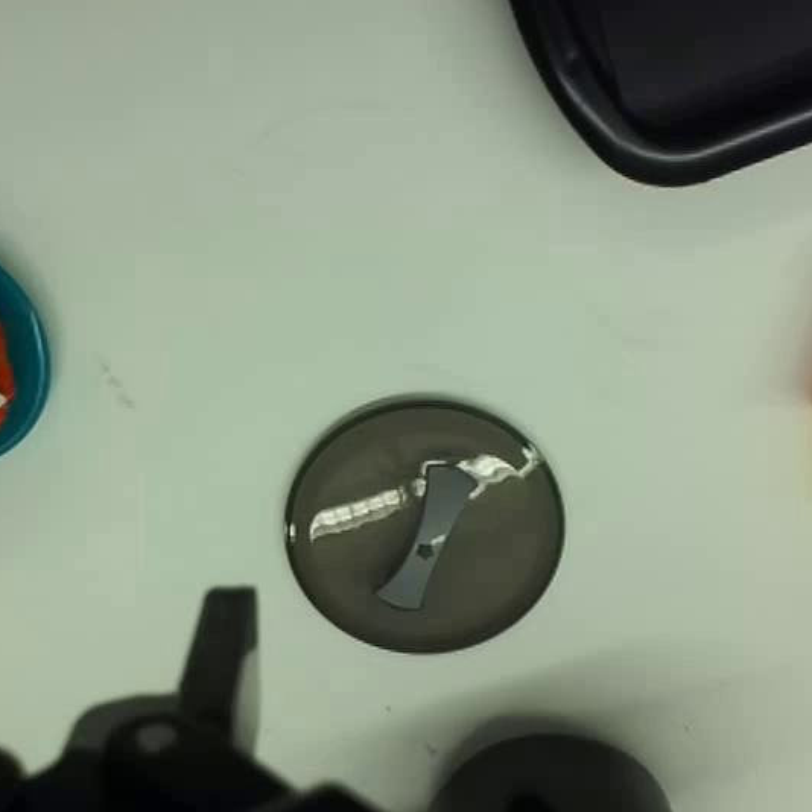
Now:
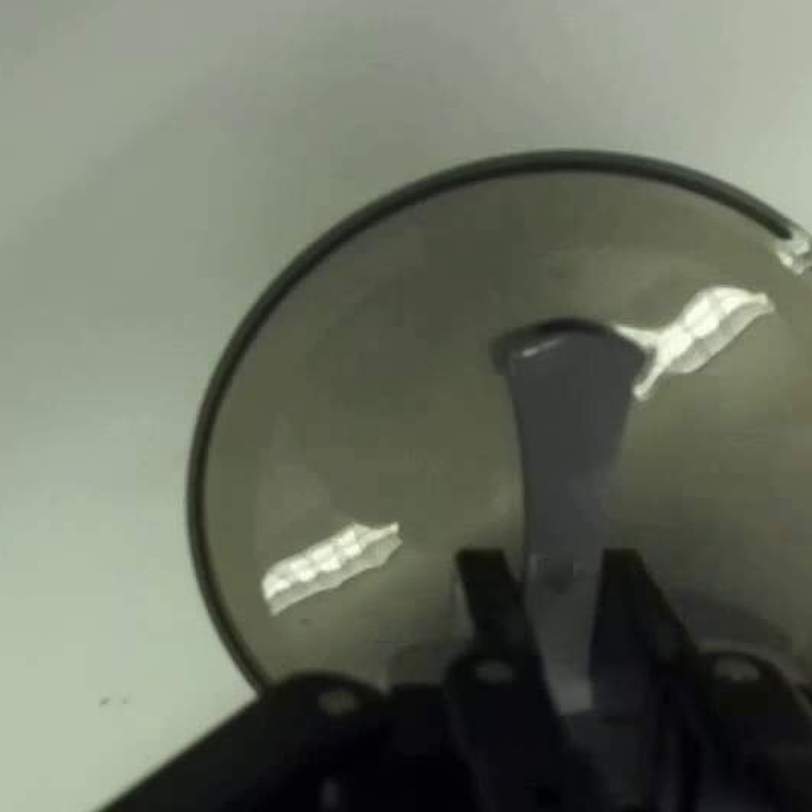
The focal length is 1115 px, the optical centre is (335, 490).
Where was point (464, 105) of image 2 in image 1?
[559, 469]
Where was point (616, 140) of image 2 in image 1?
[631, 505]
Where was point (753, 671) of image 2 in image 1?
on the gripper
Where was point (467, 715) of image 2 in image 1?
on the gripper
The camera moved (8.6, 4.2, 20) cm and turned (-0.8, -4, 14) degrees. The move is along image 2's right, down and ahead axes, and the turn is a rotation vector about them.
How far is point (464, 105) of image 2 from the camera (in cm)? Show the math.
Match in image 1: (559, 469)
Lens distortion: small
With the camera's turn undone = (559, 469) rotated by (0.8, 4, -14) degrees = (627, 389)
Parallax in y = 389 − 105 = 284 px
Pixels from centre = 389 − 490 = -101 px
Depth = (focal length × move down − pixels from centre × move ahead) / parallax = (1115 × 4.2 − (-101) × 20) / 284 = (4683 − (-2020)) / 284 = 6703 / 284 = 23.6 cm
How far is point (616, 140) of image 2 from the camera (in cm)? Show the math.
Match in image 1: (631, 505)
Lens distortion: small
With the camera's turn undone = (631, 505) rotated by (0.8, 4, -14) degrees = (708, 407)
Parallax in y = 407 − 140 = 267 px
Pixels from centre = 407 − 490 = -83 px
Depth = (focal length × move down − pixels from centre × move ahead) / parallax = (1115 × 4.2 − (-83) × 20) / 267 = (4683 − (-1660)) / 267 = 6343 / 267 = 23.8 cm
